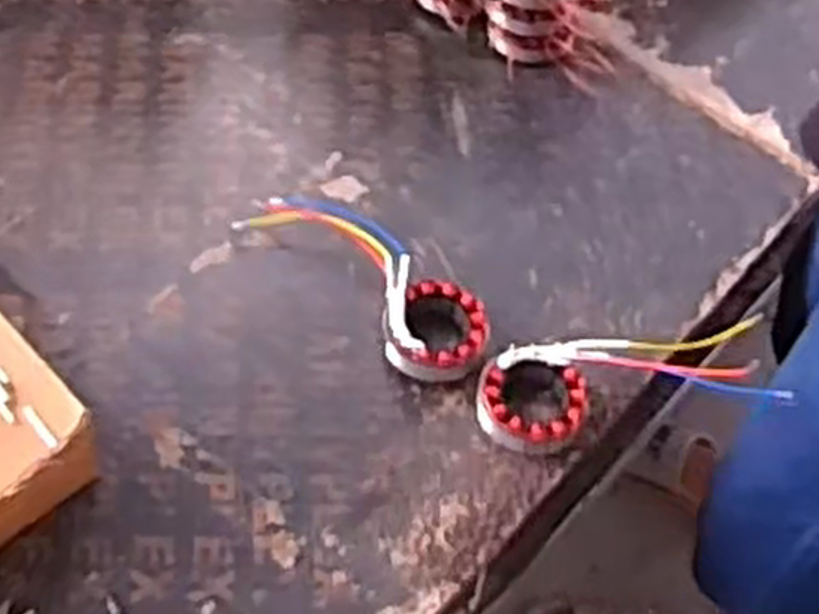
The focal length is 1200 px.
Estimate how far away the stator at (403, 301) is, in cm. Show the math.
Opposite edges: (273, 198), (473, 374)
True size ≈ 23.6 cm
Size in the image = √((473 − 273)² + (374 − 198)²) = 266 px
Depth = focal length × true size ÷ size in the image = 1200 × 23.6 ÷ 266 = 106.5 cm
